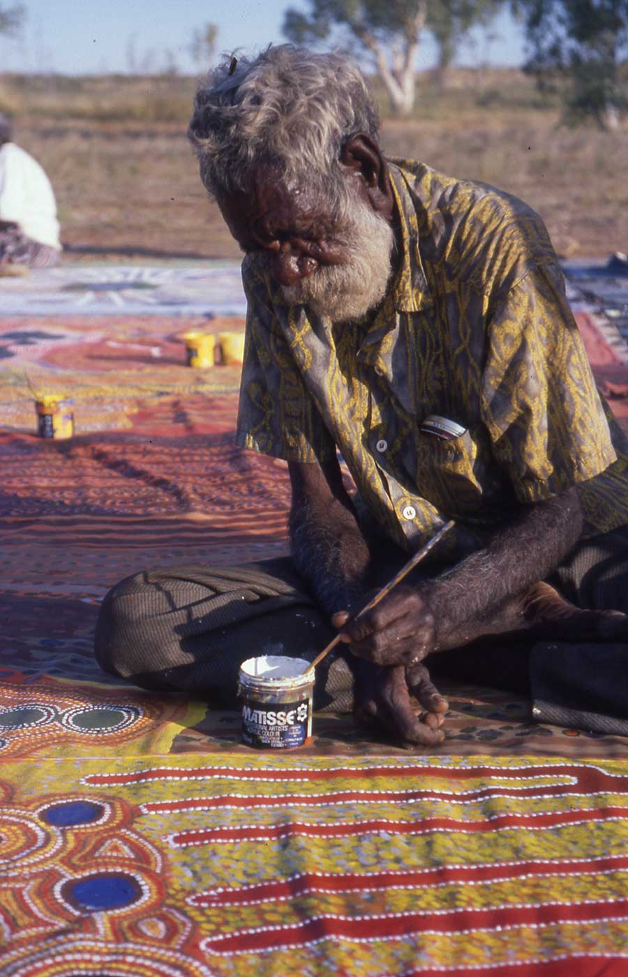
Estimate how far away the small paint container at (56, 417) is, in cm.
568.8
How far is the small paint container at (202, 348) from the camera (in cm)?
712.5
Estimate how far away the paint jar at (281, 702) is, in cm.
252.3
